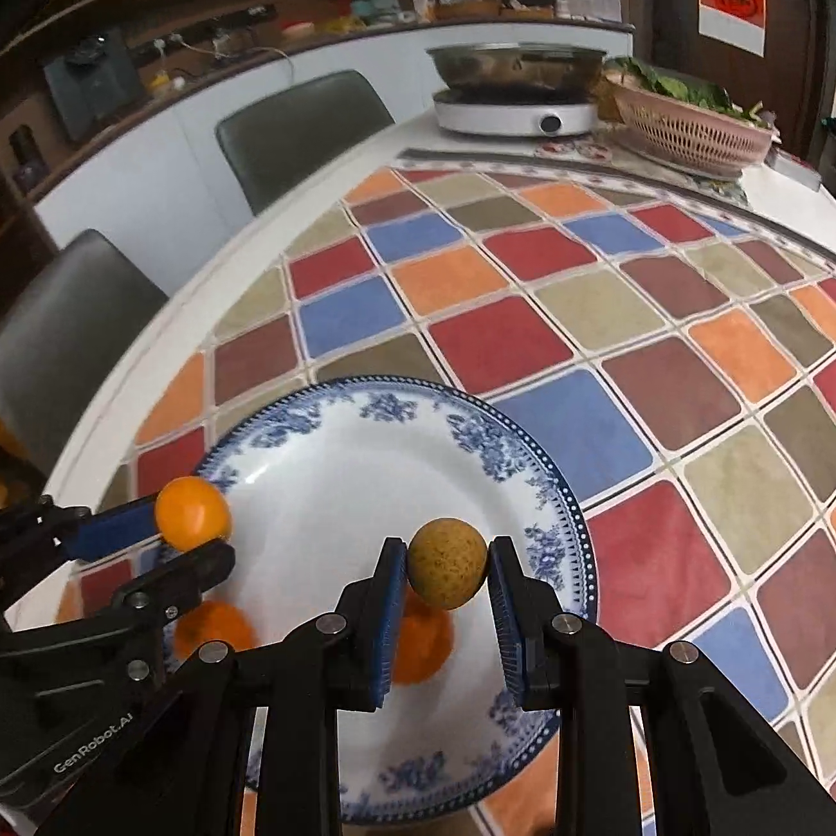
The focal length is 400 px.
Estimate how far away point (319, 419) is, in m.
0.20
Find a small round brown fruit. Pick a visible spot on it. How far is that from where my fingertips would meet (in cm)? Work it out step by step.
Where the fingertips would meet: at (450, 552), depth ≈ 12.9 cm
Small round brown fruit: at (446, 550), depth ≈ 10.8 cm
Forward = object depth − fingertip depth = 10.8 − 12.9 = -2.1 cm
Right of the fingertips ≈ -0.1 cm
Down from the fingertips ≈ -0.7 cm
Distance = √(forward² + right² + down²) = √((-2.1)² + (-0.1)² + (-0.7)²) = 2.2 cm
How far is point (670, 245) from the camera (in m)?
0.27
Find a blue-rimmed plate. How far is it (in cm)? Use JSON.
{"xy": [343, 465], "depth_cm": 19.4}
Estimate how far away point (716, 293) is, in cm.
23.4
